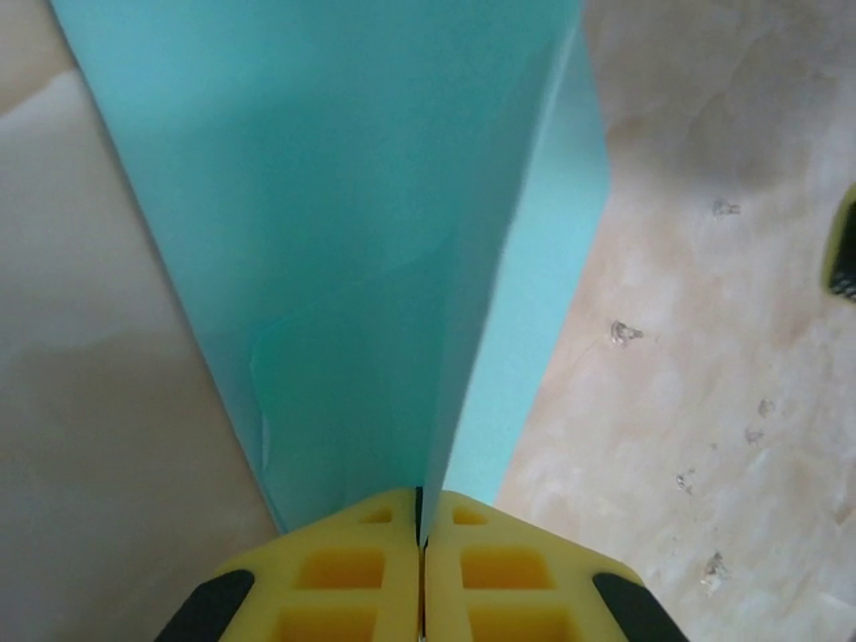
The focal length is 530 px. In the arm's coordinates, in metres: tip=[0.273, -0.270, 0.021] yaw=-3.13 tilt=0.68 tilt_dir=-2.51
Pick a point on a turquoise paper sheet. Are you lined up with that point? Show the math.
Turquoise paper sheet: pixel (367, 179)
Going straight down, the gripper lands at: (401, 502)
Offset right in the image ~ -0.007 m
Offset up in the image ~ 0.059 m
Image right, in the arm's axes = (cos(yaw), sin(yaw)) = (cos(-3.13), sin(-3.13)) = (-1.000, -0.012)
Image up, in the arm's axes = (-sin(yaw), cos(yaw)) = (0.012, -1.000)
Move = offset right * image right + offset up * image up = -0.007 * (-1.000, -0.012) + 0.059 * (0.012, -1.000) = (0.008, -0.059) m
Goal = tip + move = (0.273, -0.270) + (0.008, -0.059) = (0.281, -0.329) m
Distance to move = sqrt(0.008**2 + (-0.059)**2) = 0.060 m
Lined up (within 0.02 m)? 0.060 >= 0.02, so no
